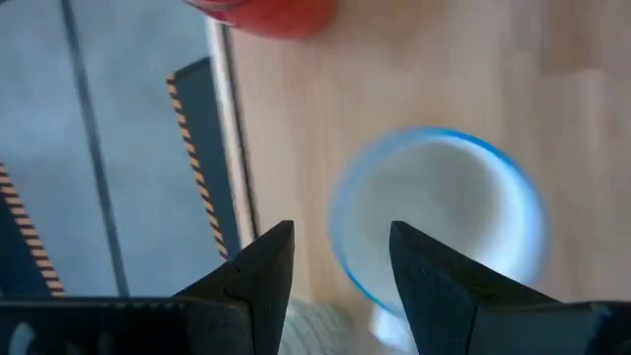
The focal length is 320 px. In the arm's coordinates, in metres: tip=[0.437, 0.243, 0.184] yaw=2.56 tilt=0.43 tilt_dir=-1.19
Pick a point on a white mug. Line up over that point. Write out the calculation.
White mug: at (430, 177)
Going straight down, the gripper lands at: (397, 187)
Gap right in the picture ≈ 0.023 m
Gap up in the picture ≈ 0.007 m
Picture right, in the arm's axes = (cos(yaw), sin(yaw)) = (cos(2.56), sin(2.56)) = (-0.836, 0.549)
Picture up, in the arm's axes = (-sin(yaw), cos(yaw)) = (-0.549, -0.836)
Move = gap right × picture right + gap up × picture up = 0.023 × (-0.836, 0.549) + 0.007 × (-0.549, -0.836) = (-0.023, 0.007) m
Target = tip + move = (0.437, 0.243) + (-0.023, 0.007) = (0.414, 0.250) m
Distance to move = √((-0.023)² + 0.007²) = 0.024 m
Lined up already (within 0.02 m)? 0.024 ≥ 0.02, so no
